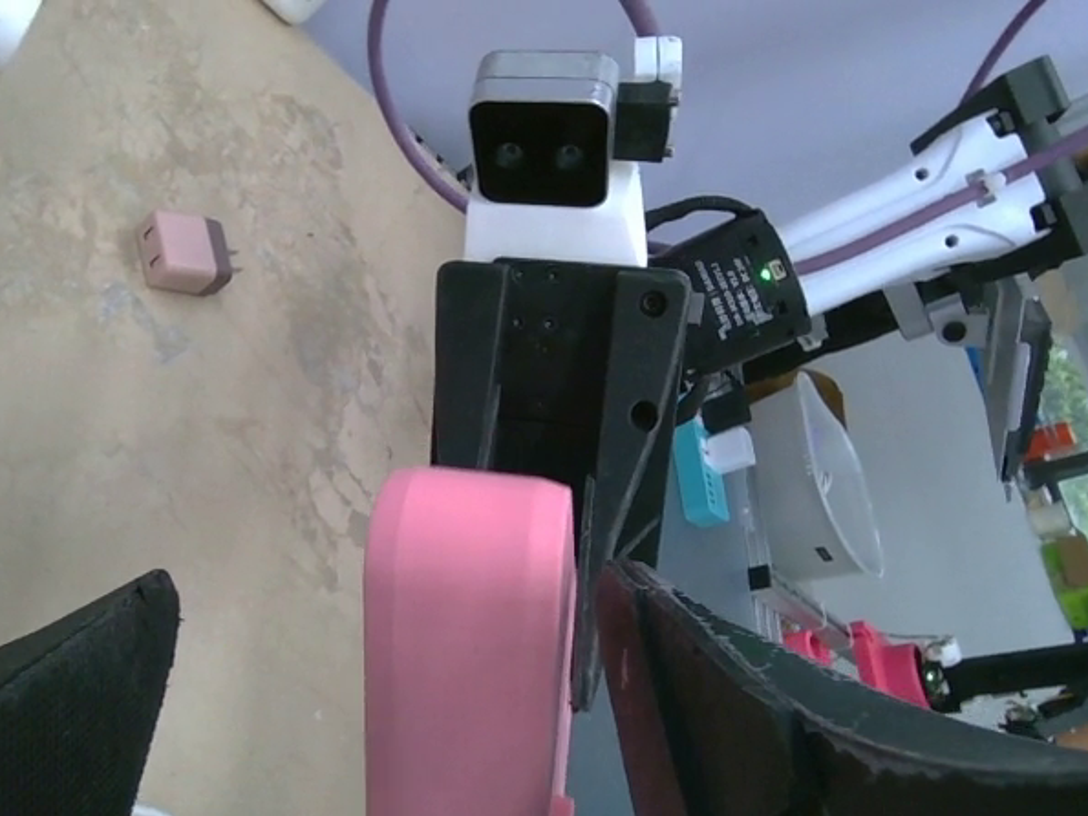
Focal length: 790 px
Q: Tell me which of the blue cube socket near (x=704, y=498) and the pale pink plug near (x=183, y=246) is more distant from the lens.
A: the blue cube socket
